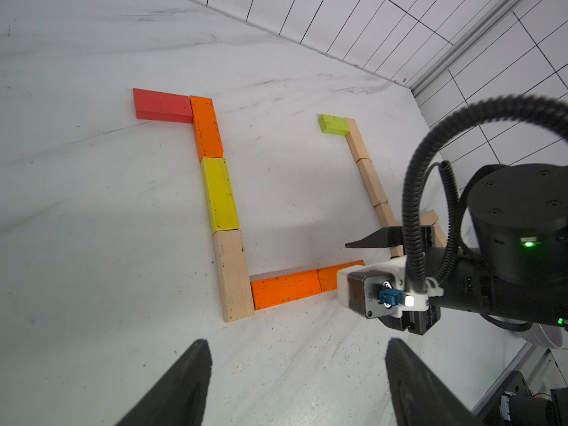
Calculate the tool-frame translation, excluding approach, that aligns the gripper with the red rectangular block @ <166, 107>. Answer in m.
To line the gripper up with the red rectangular block @ <166, 107> in its own frame, it should move 0.150 m left and 0.066 m up.
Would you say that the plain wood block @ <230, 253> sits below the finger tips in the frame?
No.
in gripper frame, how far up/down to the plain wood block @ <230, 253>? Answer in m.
The TCP, moving up or down in the tool frame to center on the plain wood block @ <230, 253>, needs to go 0.065 m down.
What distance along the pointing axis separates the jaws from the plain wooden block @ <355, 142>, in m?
0.412 m more.
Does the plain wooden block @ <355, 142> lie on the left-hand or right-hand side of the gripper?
Looks like right.
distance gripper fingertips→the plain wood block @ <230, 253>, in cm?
Around 17.8 cm to the plain wood block @ <230, 253>.
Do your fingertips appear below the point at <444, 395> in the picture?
No.
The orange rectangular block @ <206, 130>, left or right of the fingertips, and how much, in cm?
10.8 cm left, approximately.
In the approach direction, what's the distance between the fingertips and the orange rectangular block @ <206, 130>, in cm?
24.9 cm or so.
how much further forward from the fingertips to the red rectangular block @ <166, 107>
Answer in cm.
Still 24.3 cm.
